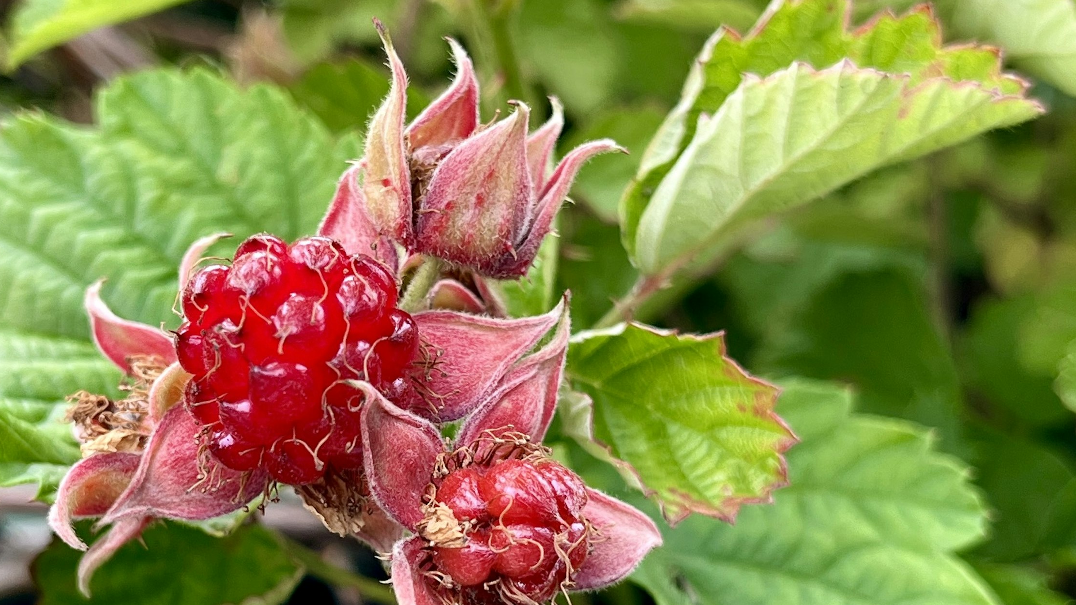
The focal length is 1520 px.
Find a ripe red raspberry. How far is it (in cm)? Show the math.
Location: (292, 354)
Endpoints: (238, 469), (340, 246)
Size in the image = sqrt((340 - 238)^2 + (469 - 246)^2) = 245 px
Real size ≈ 1.2 cm
Distance = focal length * real size / size in the image = 1520 * 1.2 / 245 = 7.4 cm
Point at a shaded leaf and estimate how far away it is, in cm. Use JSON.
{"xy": [842, 603], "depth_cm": 10.6}
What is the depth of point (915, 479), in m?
0.111
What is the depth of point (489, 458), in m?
0.079
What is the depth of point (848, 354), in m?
0.153
